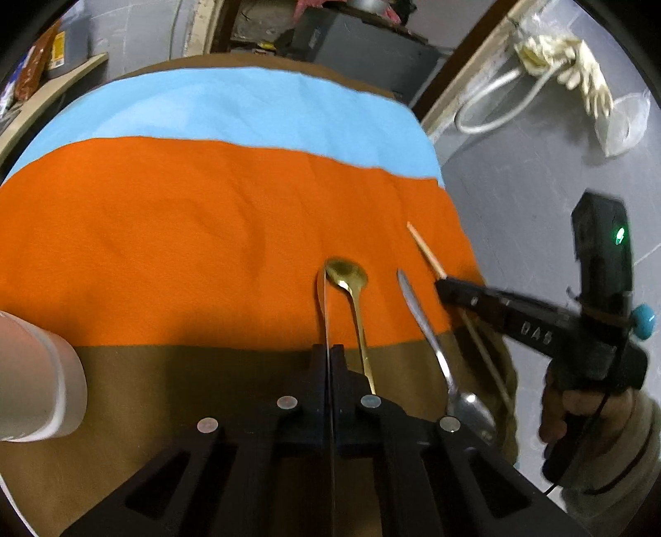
Camera-to-spot at pixel (324, 198) range?
Approx. 17.7 cm

Please give distance of the spot at pixel (324, 198) from the spot at pixel (136, 402).
Approx. 17.3 cm

How far off is the spot at pixel (394, 125) from whoever took this picture?
Approx. 25.8 cm

